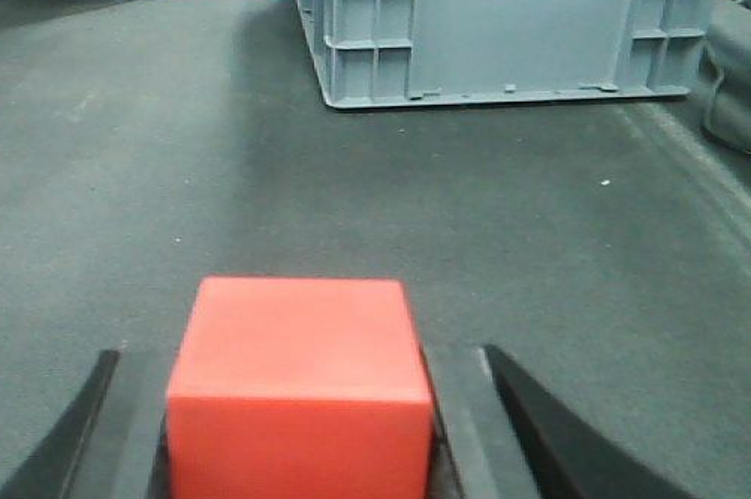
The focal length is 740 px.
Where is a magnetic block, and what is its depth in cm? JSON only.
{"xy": [301, 401], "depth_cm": 9.1}
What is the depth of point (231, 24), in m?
1.09
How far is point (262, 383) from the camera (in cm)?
9.2
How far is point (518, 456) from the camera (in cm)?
8.9
